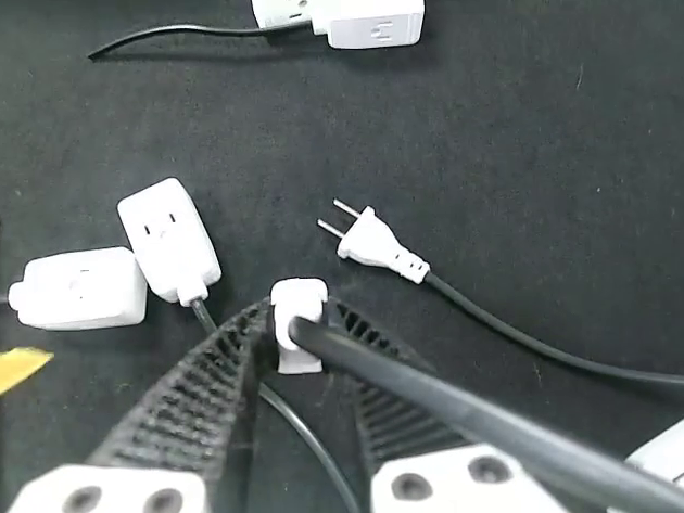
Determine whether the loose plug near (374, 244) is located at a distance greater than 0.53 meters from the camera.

no

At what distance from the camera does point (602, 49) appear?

That's 0.254 meters.

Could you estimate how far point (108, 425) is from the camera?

Approximately 0.203 meters.

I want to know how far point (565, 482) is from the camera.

0.070 meters, roughly.

